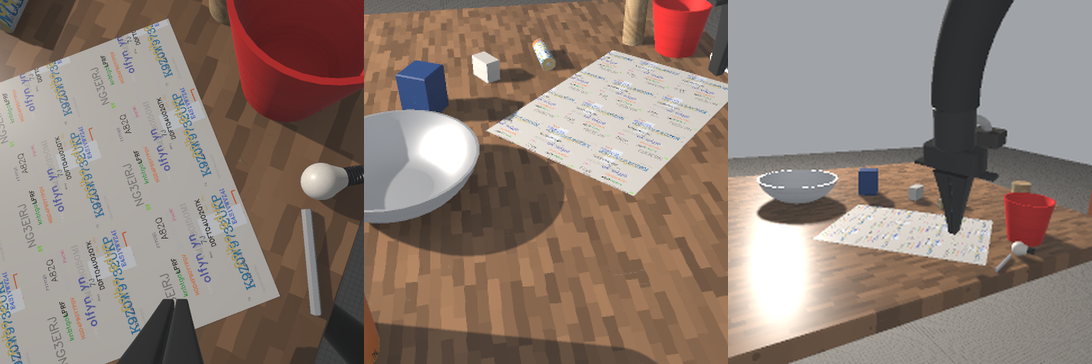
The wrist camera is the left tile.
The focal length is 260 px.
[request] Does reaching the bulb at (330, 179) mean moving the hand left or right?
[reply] Right.
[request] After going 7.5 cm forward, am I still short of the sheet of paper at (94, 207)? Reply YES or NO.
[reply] NO.
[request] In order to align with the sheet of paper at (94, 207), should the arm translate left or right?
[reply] Left.
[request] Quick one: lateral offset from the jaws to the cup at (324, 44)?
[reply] Right: 9.4 cm.
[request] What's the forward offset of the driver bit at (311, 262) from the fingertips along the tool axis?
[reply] About 3.3 cm.
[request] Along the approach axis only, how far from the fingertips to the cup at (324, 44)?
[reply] About 5.6 cm.
